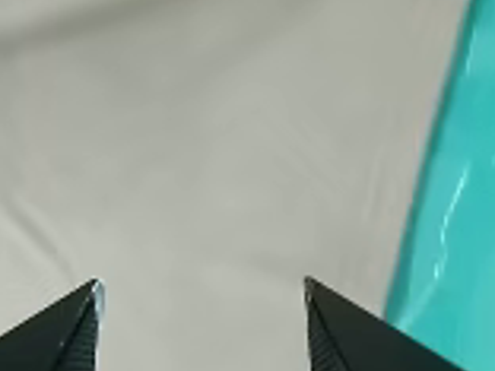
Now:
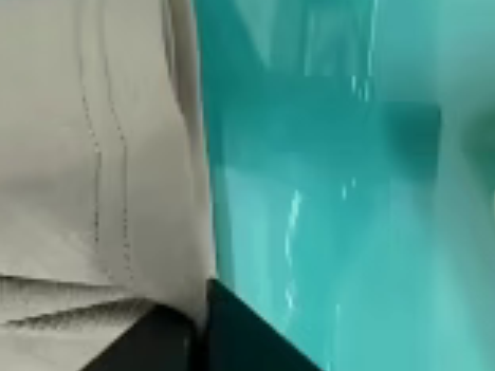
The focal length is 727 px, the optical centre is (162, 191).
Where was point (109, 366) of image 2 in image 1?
on the gripper
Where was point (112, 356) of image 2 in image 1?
on the gripper
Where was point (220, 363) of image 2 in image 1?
on the gripper
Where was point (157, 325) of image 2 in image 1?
on the gripper
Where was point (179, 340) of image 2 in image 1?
on the gripper
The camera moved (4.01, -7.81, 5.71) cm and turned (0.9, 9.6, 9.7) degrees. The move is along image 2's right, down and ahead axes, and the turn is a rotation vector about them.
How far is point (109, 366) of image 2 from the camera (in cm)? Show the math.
In image 1: it moves with the camera, so can't triangulate
Estimated depth ~ 12.0 cm
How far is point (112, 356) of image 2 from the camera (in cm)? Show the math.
In image 1: it moves with the camera, so can't triangulate
Estimated depth ~ 12.3 cm
